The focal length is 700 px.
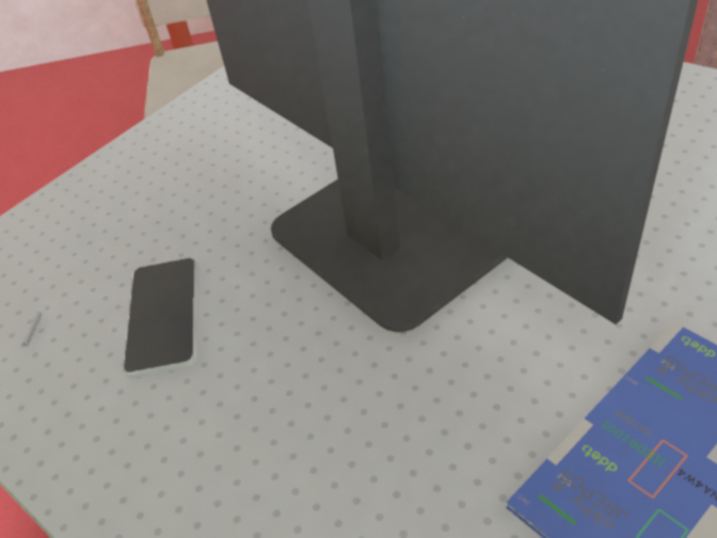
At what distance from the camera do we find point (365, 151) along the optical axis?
0.615 meters

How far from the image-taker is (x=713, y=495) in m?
0.507

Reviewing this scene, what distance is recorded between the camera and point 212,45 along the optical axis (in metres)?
2.021

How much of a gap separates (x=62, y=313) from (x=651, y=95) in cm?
58.7

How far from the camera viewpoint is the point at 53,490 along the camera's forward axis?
22.66 inches

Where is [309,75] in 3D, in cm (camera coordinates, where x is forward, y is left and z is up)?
(67.3, 4.7, 18.5)

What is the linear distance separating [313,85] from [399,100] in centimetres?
13.0

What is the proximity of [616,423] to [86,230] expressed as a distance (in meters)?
0.599

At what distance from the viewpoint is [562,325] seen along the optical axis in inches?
25.13

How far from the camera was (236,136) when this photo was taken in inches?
35.79

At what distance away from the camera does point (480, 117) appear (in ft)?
1.690

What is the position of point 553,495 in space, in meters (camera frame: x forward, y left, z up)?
(0.519, -0.142, -0.165)

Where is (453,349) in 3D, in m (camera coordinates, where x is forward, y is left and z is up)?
(0.632, -0.085, -0.072)

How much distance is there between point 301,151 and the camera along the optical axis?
0.869m

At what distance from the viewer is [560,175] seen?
0.484 metres

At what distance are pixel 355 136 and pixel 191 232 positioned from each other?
0.263m

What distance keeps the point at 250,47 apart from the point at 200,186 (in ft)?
0.611

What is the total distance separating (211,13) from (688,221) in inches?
21.38
